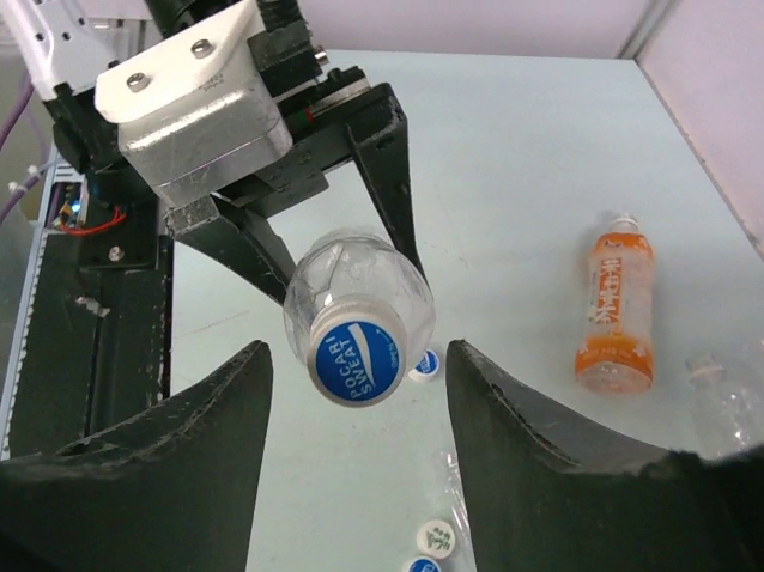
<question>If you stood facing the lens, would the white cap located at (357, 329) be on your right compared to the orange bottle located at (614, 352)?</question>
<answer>Yes</answer>
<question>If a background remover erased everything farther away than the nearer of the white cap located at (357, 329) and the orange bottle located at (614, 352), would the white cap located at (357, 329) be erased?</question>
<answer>No</answer>
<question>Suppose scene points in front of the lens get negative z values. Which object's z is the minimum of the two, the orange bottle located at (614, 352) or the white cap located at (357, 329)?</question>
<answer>The orange bottle</answer>
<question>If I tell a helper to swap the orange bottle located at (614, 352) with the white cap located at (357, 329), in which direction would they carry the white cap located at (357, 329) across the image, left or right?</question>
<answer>Right</answer>
